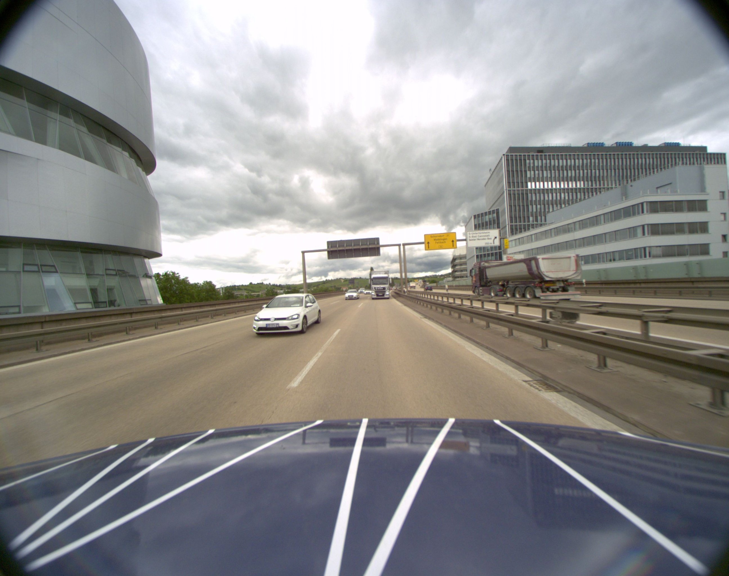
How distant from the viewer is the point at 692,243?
42873 millimetres

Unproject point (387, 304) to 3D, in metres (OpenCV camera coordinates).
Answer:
(1.96, 1.26, 23.37)

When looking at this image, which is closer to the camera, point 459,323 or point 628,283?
point 459,323

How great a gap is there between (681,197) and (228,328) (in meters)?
68.3

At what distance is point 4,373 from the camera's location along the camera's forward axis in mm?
6102

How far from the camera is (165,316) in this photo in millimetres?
13140

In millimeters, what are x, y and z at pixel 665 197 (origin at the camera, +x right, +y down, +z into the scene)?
(49080, -15367, 42011)

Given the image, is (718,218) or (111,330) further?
(718,218)

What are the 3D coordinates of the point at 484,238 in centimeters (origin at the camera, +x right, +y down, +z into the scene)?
(1694, -744, 3654)

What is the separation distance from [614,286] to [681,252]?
40202mm

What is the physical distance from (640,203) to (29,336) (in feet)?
220

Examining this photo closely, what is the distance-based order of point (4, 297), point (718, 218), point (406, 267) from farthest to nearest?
1. point (718, 218)
2. point (406, 267)
3. point (4, 297)

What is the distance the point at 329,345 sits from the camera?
7.72 m

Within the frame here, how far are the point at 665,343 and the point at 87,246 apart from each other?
134 feet

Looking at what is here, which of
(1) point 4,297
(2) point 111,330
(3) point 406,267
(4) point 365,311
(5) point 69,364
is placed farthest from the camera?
(3) point 406,267

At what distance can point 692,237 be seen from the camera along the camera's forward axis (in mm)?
42681

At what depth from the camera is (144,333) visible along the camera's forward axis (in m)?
11.1

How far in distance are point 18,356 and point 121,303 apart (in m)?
27.5

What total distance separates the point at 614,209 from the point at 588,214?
489cm

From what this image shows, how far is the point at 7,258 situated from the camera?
21223 mm

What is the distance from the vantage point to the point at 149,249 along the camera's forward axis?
33.0 metres

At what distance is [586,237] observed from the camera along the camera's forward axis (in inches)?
2053

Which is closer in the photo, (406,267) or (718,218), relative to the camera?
(406,267)
